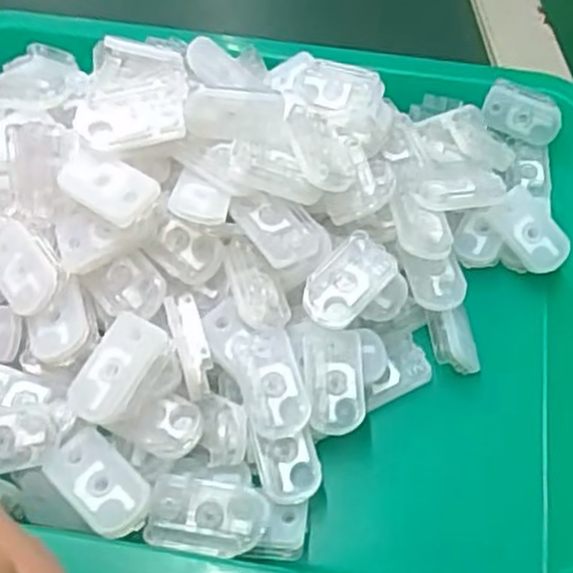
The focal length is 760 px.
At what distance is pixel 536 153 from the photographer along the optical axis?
0.36 meters

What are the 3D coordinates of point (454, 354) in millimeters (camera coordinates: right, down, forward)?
(64, 26, 285)

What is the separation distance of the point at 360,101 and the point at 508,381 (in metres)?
0.13

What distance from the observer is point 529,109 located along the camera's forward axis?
34.6cm

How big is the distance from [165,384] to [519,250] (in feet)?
0.51

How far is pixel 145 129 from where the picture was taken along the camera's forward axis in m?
0.28

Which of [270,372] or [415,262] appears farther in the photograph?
[415,262]

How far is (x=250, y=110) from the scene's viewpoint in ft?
0.94

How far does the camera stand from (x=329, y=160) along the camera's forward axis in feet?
0.92

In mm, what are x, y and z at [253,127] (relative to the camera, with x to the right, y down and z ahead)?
(-12, -61, 291)

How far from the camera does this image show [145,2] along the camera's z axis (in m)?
0.52

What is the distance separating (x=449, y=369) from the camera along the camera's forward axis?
0.963 ft

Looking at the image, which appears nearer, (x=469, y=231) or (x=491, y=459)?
(x=491, y=459)

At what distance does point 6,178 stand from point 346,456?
0.17 meters

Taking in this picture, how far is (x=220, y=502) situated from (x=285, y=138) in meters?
0.14

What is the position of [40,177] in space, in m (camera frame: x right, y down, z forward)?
(-0.089, -0.040, 0.284)

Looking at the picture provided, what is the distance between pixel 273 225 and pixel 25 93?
12.4 centimetres

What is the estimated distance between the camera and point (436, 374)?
0.967ft

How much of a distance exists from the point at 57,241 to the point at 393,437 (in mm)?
145

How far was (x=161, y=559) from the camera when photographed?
0.23 metres

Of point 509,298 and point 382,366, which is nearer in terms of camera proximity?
point 382,366
